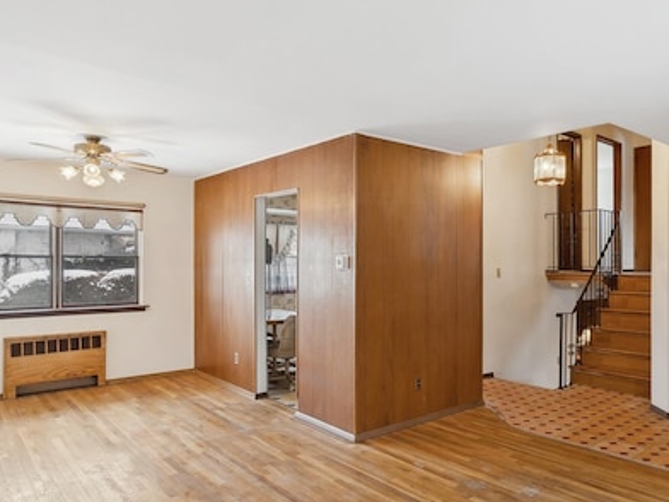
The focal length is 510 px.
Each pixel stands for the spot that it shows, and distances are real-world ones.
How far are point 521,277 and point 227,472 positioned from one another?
4.94m

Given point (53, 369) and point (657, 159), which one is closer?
point (657, 159)

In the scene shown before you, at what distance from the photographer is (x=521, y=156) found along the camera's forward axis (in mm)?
7116

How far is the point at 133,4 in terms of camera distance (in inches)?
93.2

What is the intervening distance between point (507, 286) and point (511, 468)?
361 cm

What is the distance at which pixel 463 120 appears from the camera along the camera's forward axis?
13.1 ft

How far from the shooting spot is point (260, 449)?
13.8 ft

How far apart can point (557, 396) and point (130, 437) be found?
14.3 feet

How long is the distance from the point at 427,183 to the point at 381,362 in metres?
1.79

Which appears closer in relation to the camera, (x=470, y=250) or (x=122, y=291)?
(x=470, y=250)

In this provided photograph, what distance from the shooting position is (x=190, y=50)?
286cm

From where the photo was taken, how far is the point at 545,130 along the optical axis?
13.8ft

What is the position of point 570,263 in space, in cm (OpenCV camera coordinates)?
(394, 21, 815)

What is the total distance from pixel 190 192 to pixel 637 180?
7.82 meters

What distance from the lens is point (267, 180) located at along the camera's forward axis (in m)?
5.65

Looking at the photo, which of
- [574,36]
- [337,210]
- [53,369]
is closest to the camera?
[574,36]

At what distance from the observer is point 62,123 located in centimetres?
445

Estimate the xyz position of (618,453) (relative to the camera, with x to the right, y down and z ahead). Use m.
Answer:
(2.26, 1.61, 3.82)

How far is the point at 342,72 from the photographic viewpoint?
306 centimetres

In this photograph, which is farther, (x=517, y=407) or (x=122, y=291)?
(x=122, y=291)

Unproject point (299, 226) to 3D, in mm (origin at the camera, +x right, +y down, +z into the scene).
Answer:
(-320, -238, 5044)

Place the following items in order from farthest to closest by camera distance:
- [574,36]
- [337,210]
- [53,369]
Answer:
[53,369]
[337,210]
[574,36]

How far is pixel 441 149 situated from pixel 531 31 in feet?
8.69
